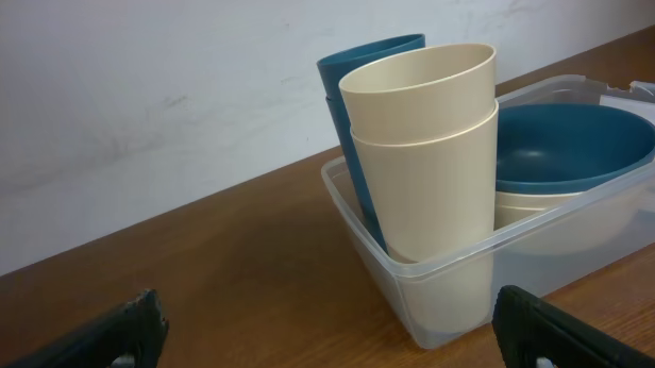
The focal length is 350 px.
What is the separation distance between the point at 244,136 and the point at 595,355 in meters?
0.590

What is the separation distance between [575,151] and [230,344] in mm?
394

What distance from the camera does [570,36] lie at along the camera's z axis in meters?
0.739

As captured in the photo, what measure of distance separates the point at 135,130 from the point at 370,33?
425 millimetres

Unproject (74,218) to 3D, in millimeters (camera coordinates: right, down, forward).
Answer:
(-413, 57, 567)

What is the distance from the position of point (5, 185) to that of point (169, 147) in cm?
23.5

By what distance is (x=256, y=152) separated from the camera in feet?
2.045

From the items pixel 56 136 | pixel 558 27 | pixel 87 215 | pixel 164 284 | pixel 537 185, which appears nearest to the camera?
pixel 537 185

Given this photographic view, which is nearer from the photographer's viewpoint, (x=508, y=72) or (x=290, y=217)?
(x=290, y=217)

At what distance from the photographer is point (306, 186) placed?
21.81 inches

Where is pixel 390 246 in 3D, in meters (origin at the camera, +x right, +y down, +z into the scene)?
(0.045, 0.044, 0.244)

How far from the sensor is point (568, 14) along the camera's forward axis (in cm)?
71.5

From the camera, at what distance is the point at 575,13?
0.719 meters

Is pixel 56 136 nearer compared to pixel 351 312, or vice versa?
pixel 351 312

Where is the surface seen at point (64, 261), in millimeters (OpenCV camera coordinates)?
(-419, 123, 551)

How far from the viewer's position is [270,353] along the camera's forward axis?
0.992 feet

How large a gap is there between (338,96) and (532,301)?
8.16 inches

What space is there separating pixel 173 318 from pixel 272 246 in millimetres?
134

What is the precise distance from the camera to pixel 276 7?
54.6cm

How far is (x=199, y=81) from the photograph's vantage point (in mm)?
550

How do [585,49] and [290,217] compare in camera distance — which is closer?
[290,217]

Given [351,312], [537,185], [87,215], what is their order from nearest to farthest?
[537,185] < [351,312] < [87,215]

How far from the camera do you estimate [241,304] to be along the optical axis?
1.190 ft
